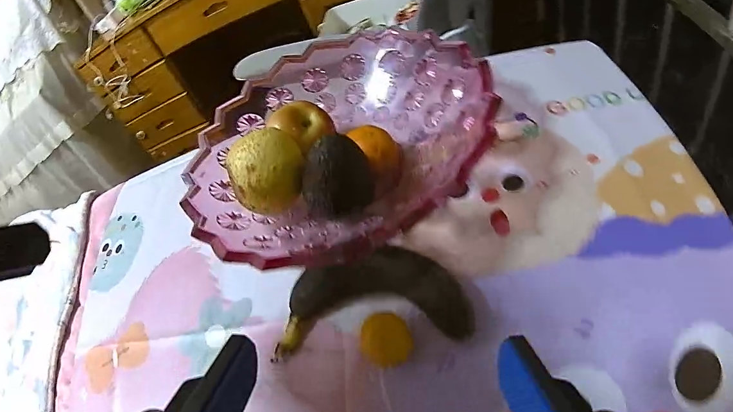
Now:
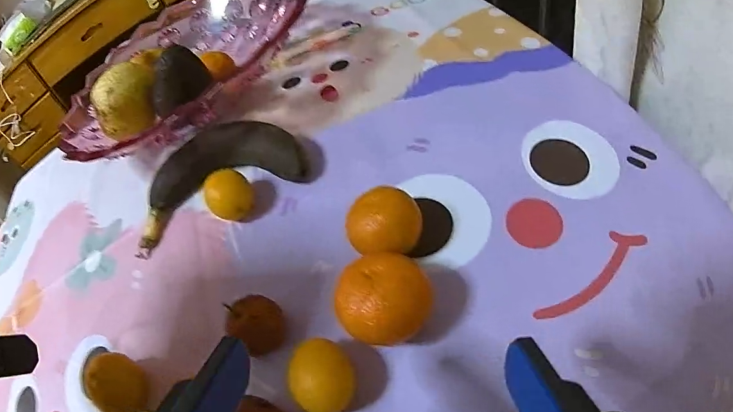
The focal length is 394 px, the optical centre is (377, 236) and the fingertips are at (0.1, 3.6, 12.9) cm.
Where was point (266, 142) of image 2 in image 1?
[434, 292]
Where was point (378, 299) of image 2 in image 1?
out of view
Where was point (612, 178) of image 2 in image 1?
out of view
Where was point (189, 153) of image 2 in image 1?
[341, 269]
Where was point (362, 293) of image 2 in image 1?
out of view
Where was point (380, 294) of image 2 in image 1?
out of view
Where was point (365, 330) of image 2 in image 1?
out of view
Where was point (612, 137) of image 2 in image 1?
out of view
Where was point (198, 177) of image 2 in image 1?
[348, 292]
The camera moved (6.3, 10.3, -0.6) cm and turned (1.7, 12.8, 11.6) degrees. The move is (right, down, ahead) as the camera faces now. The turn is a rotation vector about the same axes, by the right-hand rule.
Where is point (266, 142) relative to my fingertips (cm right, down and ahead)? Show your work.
Match in image 1: (434, 292)
Lens distortion: small
With the camera's turn undone = (434, 292) rotated by (-1.7, -12.8, -11.6) degrees = (357, 300)
Parallax in y = 300 - 142 = 158 px
Pixels from centre = 300 - 236 = 64 px
Depth = (focal length * move down - pixels from centre * move ahead) / parallax = (394 * 10.3 - 64 * (-0.6)) / 158 = (4058.2 - (-38.4)) / 158 = 4096.6 / 158 = 25.9 cm
Right of the camera: about -7.6 cm
Down from the camera: about -6.4 cm
Offset = (right, down, depth) - fingertips = (-7.6, -6.4, 25.9) - (0.1, 3.6, 12.9) = (-7.7, -10.0, 13.0) cm
Between the fingers? no
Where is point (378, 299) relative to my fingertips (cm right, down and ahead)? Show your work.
Match in image 1: out of view, so can't triangulate
Depth: about 16.5 cm
Right of the camera = (x - centre x) * depth / focal length = (378 - 377) * 16.5 / 394 = 0.0 cm
Down from the camera = (y - centre y) * depth / focal length = (299 - 236) * 16.5 / 394 = 2.6 cm
Offset = (right, down, depth) - fingertips = (0.0, 2.6, 16.5) - (0.1, 3.6, 12.9) = (-0.1, -1.0, 3.6) cm
Between the fingers? no
